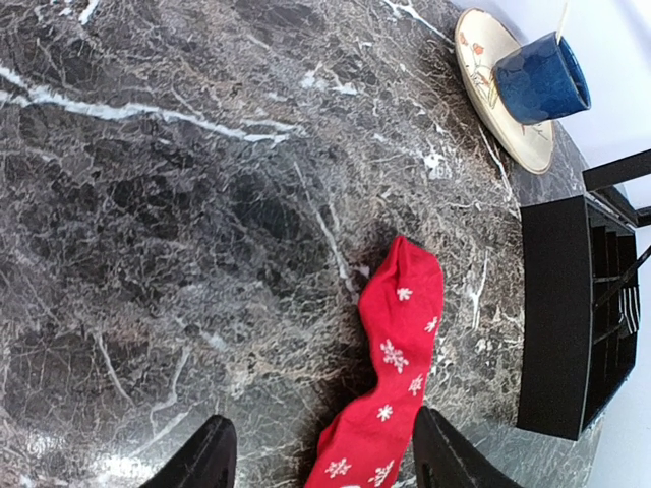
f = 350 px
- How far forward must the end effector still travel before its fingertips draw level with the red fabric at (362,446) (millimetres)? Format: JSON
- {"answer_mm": 59}
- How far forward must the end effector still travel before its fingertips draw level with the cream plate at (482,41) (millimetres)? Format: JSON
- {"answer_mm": 325}
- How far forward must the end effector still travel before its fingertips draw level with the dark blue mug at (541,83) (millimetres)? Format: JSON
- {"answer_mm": 251}
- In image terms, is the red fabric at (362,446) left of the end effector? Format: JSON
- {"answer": false}
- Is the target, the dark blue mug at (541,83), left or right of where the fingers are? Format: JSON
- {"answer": "right"}
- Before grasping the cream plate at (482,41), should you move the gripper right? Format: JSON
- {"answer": true}
